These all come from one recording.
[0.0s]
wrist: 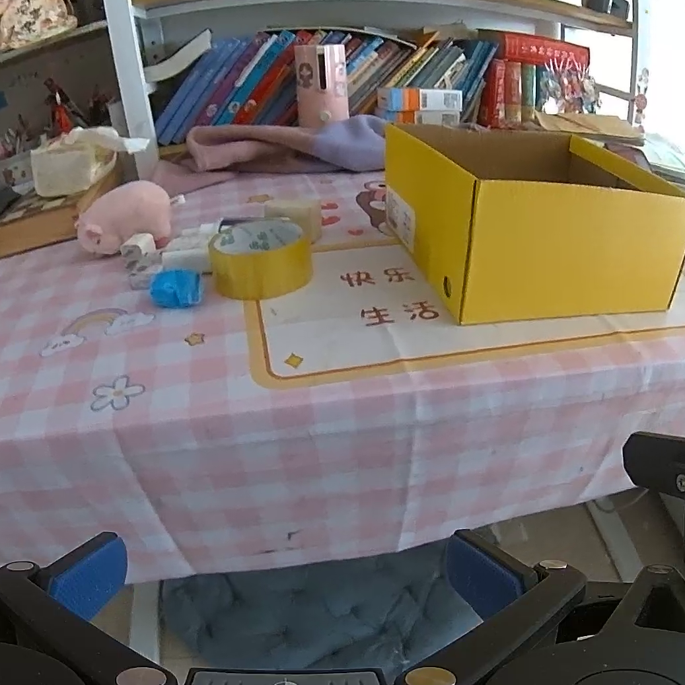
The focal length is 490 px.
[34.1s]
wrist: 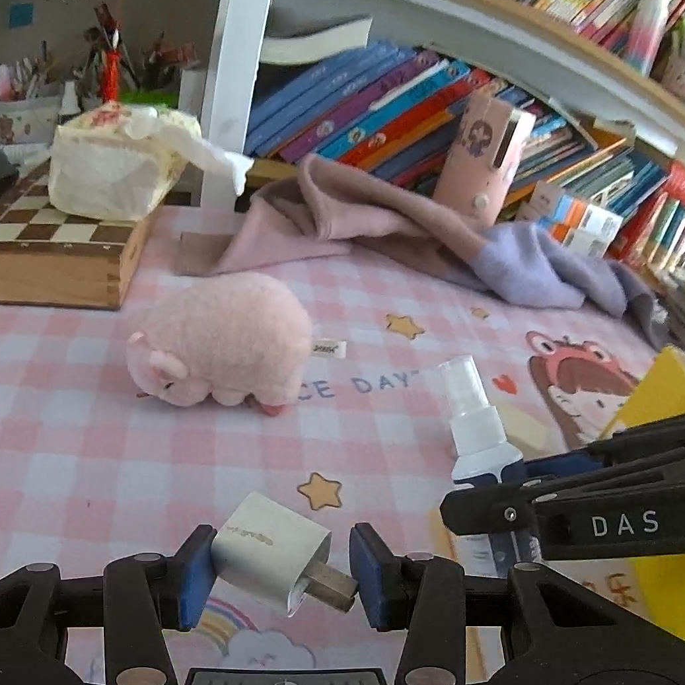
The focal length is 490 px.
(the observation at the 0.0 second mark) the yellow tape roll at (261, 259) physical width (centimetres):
8.7
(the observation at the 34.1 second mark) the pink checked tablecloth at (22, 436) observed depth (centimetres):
25.6
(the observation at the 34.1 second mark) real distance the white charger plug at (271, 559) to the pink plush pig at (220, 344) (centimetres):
15.8
